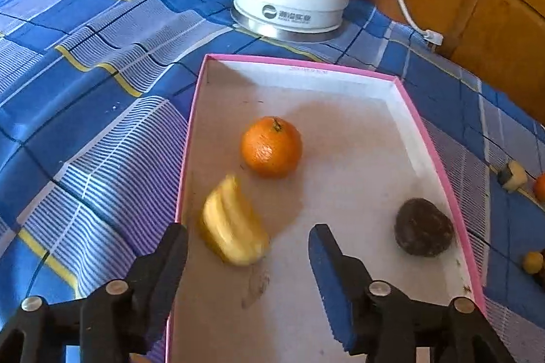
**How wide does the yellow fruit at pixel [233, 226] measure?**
1.3 inches

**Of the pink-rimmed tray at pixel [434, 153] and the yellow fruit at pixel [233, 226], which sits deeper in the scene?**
the pink-rimmed tray

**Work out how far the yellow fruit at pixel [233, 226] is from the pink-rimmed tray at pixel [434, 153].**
6.6 inches

